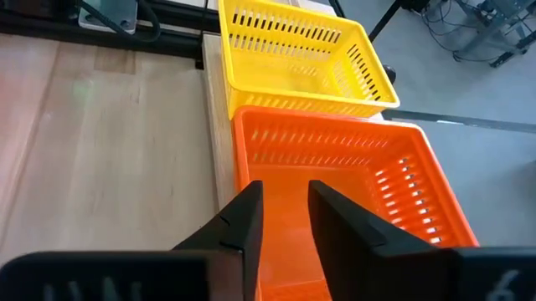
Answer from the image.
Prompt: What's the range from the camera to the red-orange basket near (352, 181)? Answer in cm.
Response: 26.1 cm

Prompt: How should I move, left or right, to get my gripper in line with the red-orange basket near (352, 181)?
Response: right

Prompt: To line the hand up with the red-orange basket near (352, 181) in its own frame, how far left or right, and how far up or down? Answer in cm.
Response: right by 7.4 cm, then down by 6.3 cm

